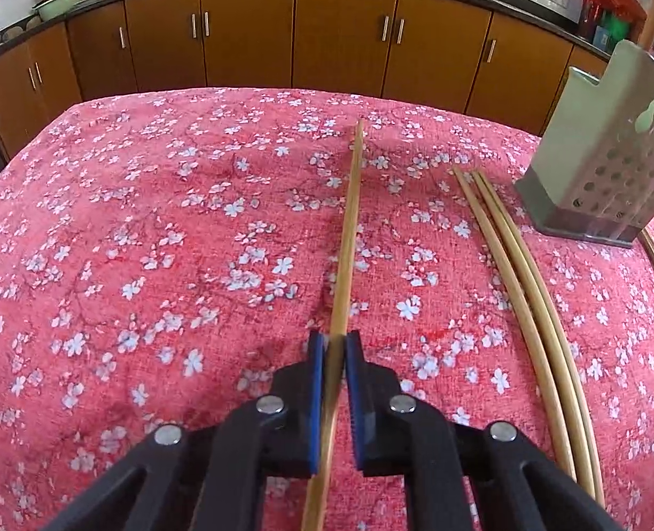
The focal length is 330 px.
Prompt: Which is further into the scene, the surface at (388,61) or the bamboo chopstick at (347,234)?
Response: surface at (388,61)

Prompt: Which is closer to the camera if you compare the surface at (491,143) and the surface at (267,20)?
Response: surface at (491,143)

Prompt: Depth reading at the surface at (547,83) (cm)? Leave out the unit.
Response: 101

